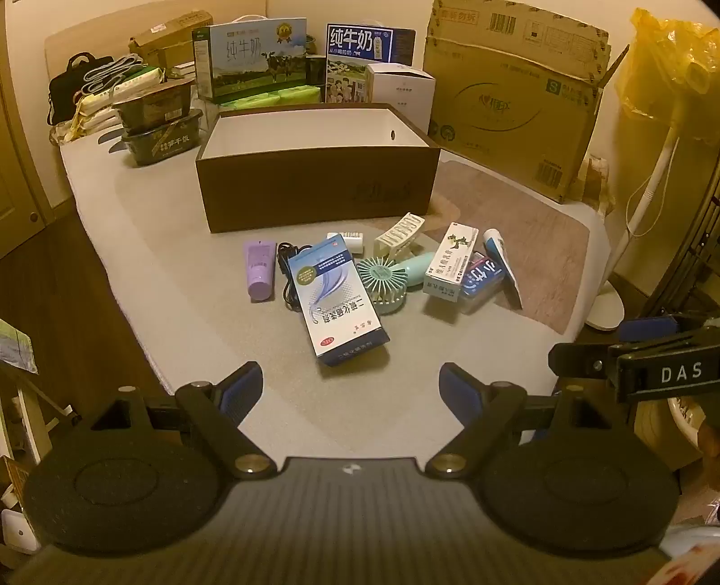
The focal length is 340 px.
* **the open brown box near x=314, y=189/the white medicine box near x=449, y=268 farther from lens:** The open brown box.
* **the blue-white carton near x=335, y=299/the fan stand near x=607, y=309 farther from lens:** The fan stand.
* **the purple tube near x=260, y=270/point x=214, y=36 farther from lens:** Point x=214, y=36.
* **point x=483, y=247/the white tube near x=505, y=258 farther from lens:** Point x=483, y=247.
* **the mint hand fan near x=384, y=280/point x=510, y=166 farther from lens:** Point x=510, y=166.
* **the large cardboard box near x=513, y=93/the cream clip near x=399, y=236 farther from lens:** The large cardboard box.
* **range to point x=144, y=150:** 620 mm.
